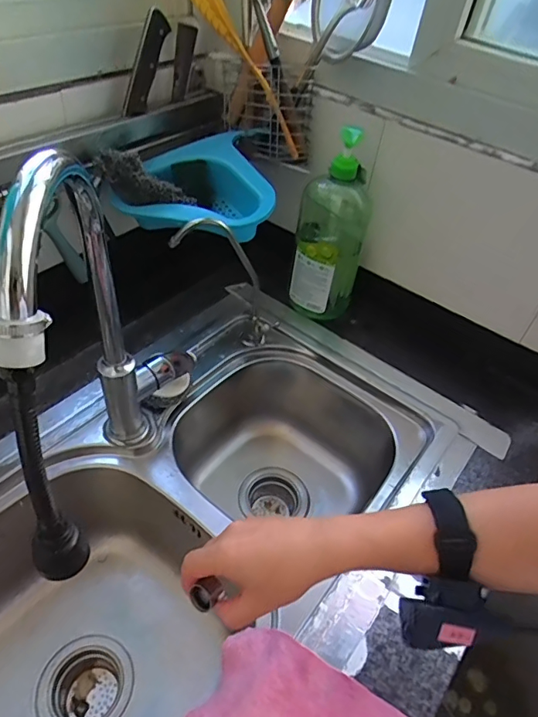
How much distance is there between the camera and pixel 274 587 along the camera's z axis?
36.5 centimetres

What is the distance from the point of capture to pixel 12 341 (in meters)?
0.280

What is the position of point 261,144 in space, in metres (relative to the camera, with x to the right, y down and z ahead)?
(-0.012, -0.346, 0.794)

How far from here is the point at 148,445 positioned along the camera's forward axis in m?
0.649

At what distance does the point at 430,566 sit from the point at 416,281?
0.953 meters

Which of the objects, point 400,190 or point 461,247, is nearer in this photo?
point 400,190

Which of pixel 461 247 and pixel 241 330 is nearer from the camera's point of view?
pixel 241 330

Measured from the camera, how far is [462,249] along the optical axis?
3.341 feet

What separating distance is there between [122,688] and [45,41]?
864 millimetres

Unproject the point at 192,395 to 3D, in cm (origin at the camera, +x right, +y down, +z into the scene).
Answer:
(-11.0, 5.4, 71.0)

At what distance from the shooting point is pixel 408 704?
0.455m

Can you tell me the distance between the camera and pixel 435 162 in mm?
773

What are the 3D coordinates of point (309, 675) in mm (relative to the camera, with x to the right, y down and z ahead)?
(38, 296, 460)

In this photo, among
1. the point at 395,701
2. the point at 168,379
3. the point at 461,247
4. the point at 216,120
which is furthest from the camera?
the point at 461,247

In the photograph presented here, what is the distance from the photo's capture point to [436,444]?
68.8cm

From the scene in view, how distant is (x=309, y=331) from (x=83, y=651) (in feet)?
1.833

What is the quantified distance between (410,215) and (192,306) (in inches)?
18.37

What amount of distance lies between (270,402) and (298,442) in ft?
0.295

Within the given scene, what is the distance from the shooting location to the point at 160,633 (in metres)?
0.652

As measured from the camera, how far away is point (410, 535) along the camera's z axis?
0.357m

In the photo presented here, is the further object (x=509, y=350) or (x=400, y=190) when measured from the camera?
(x=400, y=190)

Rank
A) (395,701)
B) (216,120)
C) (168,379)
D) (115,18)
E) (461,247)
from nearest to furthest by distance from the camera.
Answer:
(395,701), (168,379), (115,18), (216,120), (461,247)

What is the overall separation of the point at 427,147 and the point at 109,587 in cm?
78.6
